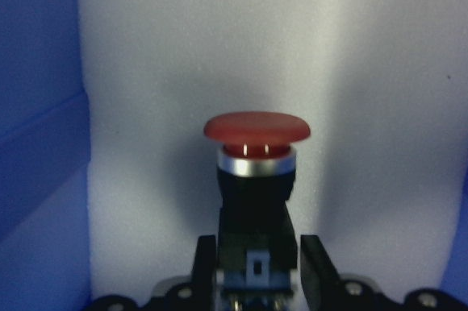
Q1. What is the red button at (254, 134)'s position relative to the fingertips, in the tool frame? Reply in plain English.
A1. 0.3 cm left, 5.6 cm up and 1.4 cm back.

